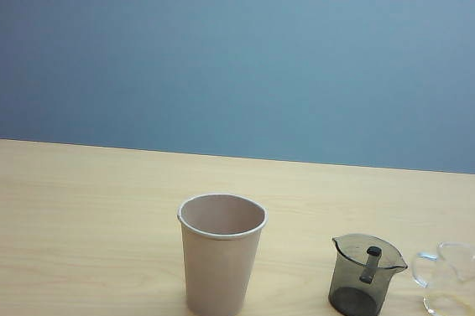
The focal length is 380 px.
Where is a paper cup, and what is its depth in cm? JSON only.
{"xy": [221, 224], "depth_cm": 34.5}
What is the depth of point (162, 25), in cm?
61.8
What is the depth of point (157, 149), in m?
0.713
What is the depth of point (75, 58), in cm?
63.3
